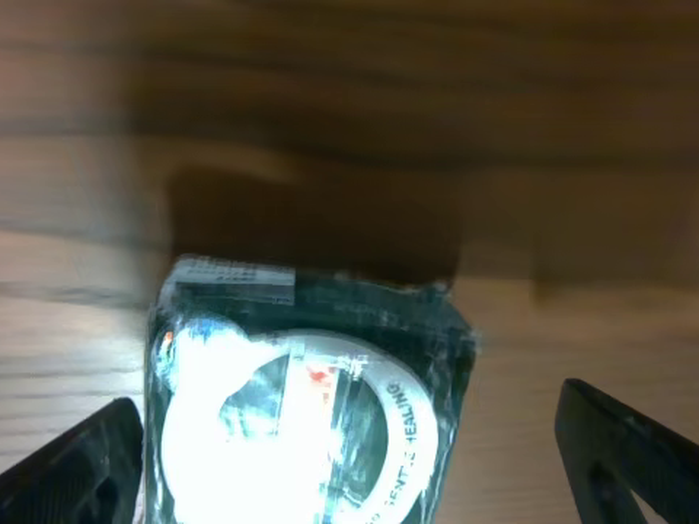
### The dark packet at (312, 380): lateral and vertical shift needed to align the TCP?
You'd go 0.2 in left and 0.8 in up.

